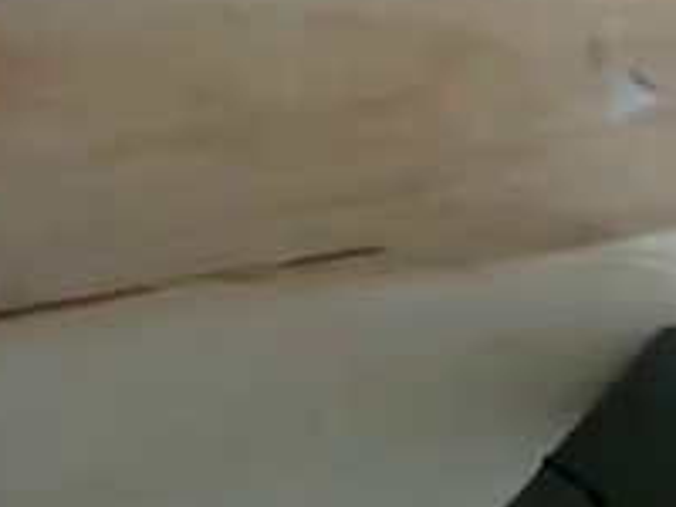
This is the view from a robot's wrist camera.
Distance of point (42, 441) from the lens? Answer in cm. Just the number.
8.5
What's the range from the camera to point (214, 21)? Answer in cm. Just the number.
7.8
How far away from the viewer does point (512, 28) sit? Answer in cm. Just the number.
8.6
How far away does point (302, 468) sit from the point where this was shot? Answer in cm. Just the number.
9.3
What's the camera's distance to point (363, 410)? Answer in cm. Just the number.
9.2
